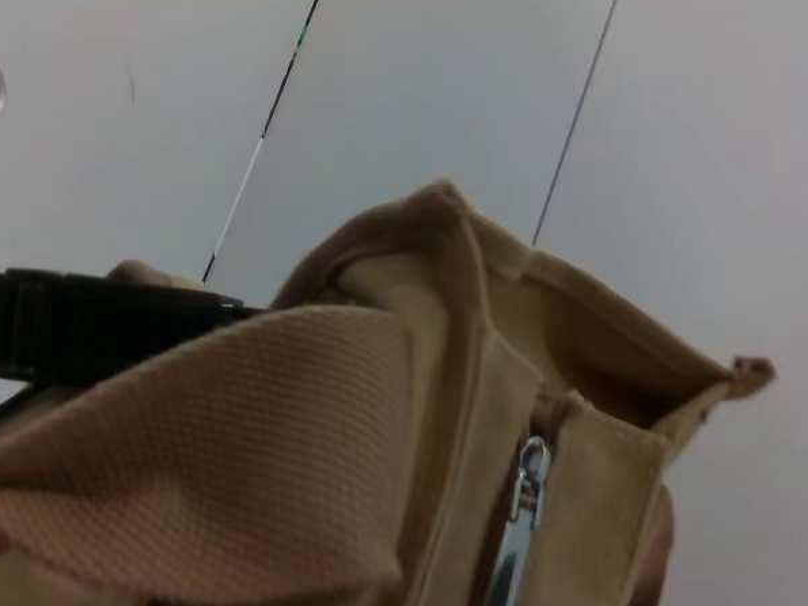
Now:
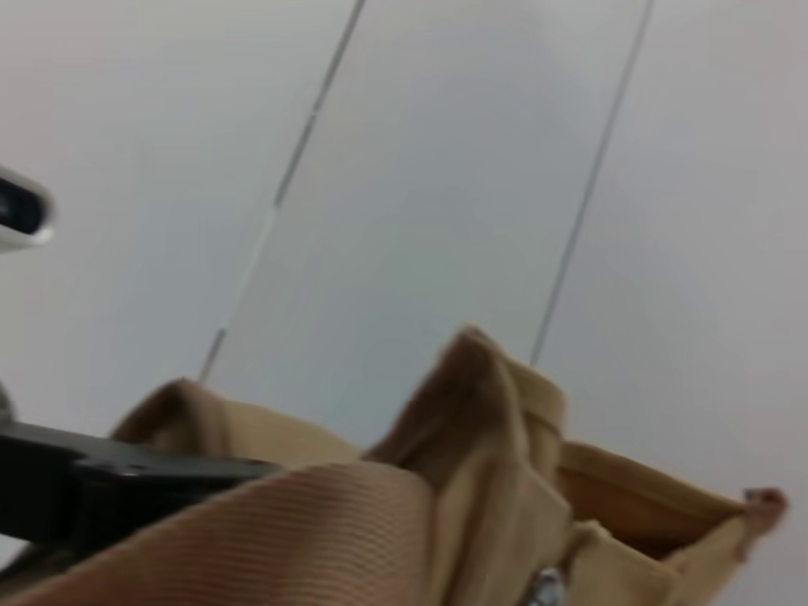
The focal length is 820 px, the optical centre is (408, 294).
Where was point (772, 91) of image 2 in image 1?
[766, 2]
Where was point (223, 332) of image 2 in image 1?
[214, 256]
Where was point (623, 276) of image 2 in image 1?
[612, 195]
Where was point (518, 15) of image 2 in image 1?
out of view
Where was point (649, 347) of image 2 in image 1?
[636, 266]
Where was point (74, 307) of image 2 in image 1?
[57, 232]
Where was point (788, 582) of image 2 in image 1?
[767, 493]
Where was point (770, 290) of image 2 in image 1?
[759, 206]
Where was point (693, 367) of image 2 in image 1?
[679, 285]
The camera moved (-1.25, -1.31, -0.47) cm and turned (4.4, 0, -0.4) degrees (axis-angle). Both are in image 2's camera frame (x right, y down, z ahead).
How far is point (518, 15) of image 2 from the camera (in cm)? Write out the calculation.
Match in image 1: out of view, so can't triangulate
Estimated depth: about 90.0 cm
